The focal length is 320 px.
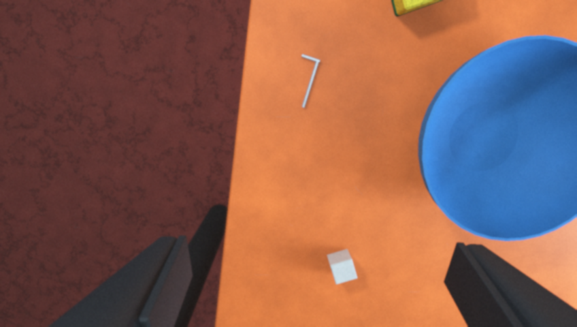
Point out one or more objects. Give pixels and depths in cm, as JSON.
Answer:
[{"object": "bowl", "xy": [505, 140], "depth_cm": 36.7}, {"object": "block", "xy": [341, 266], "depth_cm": 36.9}, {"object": "hex key", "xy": [311, 77], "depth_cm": 34.6}]

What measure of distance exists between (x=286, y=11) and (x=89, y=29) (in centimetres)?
107.3

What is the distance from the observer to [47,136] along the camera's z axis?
1.171 meters

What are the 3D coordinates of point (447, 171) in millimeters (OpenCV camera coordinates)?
(184, 9, 369)

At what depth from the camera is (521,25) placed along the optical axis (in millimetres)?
346

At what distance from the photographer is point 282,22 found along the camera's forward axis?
338 millimetres

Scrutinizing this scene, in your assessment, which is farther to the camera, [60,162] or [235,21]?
[60,162]

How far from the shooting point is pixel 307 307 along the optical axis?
40.8 cm

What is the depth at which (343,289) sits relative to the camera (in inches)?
15.93

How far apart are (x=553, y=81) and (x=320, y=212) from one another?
0.929ft

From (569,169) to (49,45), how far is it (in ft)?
4.694

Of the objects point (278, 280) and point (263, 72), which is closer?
point (263, 72)

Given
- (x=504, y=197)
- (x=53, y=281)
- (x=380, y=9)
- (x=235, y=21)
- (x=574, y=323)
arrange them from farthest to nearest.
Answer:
(x=53, y=281)
(x=235, y=21)
(x=504, y=197)
(x=380, y=9)
(x=574, y=323)

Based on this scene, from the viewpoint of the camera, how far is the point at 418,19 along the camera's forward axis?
341mm

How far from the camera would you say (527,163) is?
36.7cm

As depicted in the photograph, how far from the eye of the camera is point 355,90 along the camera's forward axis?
13.94 inches

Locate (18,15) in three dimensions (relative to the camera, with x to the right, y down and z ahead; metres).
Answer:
(-0.922, -0.504, 1.085)

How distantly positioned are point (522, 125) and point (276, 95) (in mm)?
282
